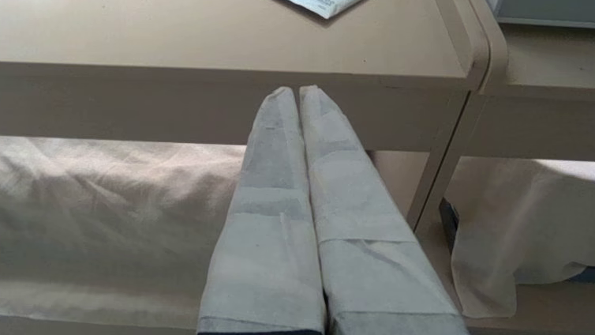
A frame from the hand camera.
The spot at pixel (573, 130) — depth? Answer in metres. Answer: 0.498 metres
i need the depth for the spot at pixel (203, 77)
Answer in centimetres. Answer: 44.2 centimetres
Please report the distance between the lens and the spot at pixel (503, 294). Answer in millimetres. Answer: 856 millimetres
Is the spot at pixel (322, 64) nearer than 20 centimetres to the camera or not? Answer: no
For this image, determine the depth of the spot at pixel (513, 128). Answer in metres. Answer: 0.500 metres
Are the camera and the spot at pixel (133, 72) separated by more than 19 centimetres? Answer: yes
